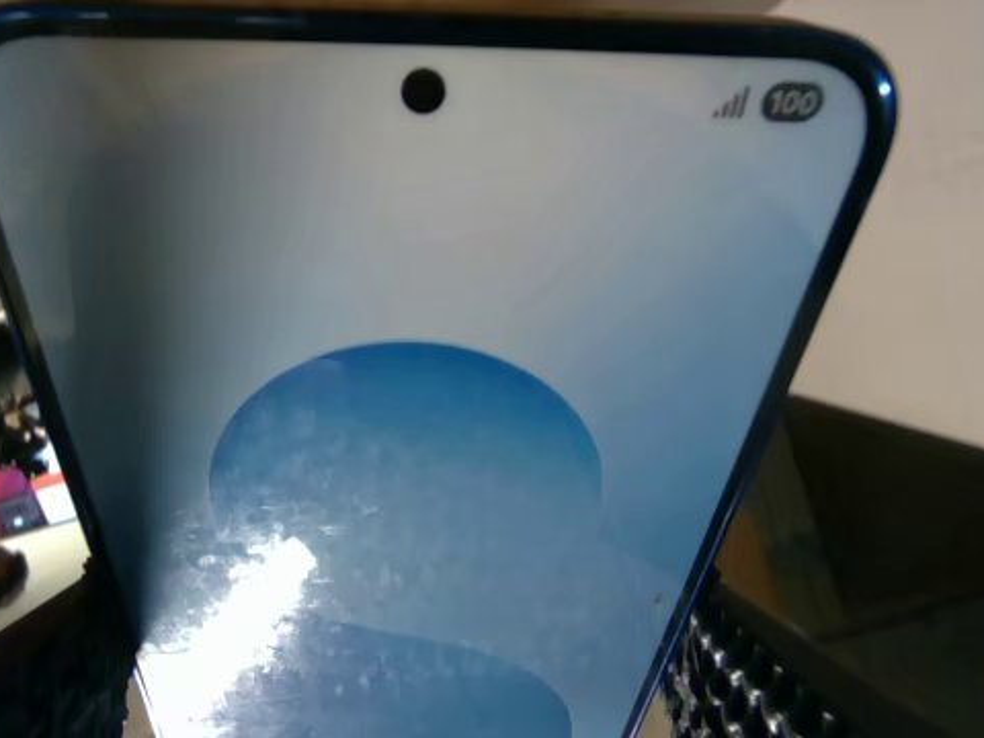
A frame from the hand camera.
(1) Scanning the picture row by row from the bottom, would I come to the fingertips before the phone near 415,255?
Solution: yes
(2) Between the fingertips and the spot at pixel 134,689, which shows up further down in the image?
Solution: the spot at pixel 134,689
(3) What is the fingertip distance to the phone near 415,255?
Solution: 5.4 cm
